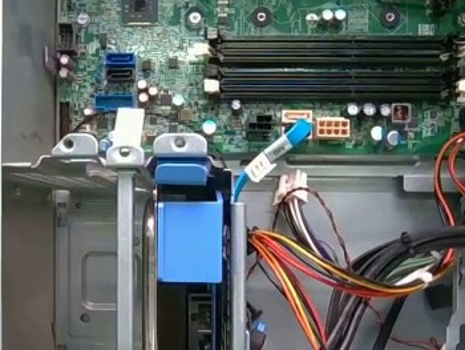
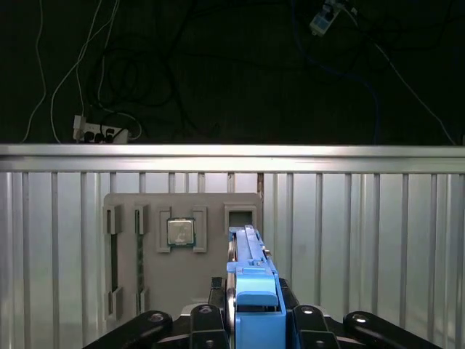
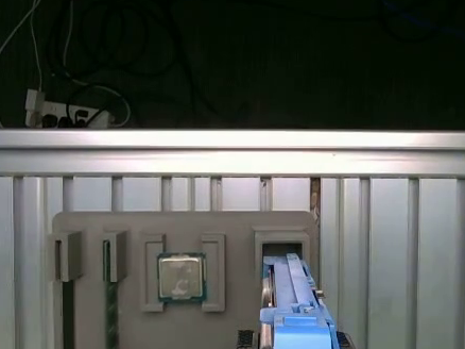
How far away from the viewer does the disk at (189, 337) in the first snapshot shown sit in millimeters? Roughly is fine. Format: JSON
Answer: {"value_mm": 170}
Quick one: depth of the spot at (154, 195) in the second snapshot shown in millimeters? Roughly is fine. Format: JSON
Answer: {"value_mm": 378}
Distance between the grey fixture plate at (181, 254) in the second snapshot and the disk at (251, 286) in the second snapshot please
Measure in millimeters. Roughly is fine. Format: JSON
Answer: {"value_mm": 274}
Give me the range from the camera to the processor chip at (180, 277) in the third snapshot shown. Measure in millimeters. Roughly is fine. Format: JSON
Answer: {"value_mm": 320}
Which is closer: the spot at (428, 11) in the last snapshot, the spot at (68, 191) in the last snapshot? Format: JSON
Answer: {"value": "spot at (68, 191) in the last snapshot"}
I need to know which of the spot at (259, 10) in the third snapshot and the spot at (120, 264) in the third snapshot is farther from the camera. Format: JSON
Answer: {"value": "spot at (259, 10) in the third snapshot"}
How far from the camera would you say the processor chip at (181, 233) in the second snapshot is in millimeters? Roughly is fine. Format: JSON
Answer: {"value_mm": 367}
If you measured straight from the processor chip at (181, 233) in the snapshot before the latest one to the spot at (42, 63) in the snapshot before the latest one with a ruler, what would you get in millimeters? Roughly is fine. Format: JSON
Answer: {"value_mm": 1260}
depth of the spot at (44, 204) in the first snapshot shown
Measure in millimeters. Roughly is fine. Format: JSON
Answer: {"value_mm": 291}
